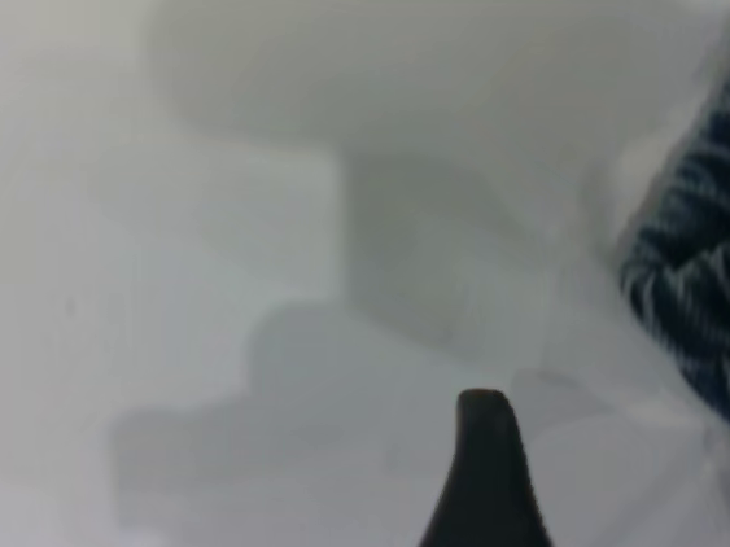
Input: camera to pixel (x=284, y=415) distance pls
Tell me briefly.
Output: Approximately 150 mm.
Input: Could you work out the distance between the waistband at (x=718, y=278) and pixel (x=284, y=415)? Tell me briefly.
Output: Close to 80 mm.
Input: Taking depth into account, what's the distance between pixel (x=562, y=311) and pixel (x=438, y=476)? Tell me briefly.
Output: Approximately 40 mm.
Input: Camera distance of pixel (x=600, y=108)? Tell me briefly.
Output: About 143 mm.
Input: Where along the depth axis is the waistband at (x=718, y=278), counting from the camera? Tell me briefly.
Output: Close to 126 mm.
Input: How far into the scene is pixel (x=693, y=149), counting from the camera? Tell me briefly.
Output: 139 mm, roughly.
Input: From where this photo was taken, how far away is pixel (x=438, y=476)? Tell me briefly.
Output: Around 153 mm.
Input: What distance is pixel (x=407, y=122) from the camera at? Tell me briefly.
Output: I'd estimate 142 mm.
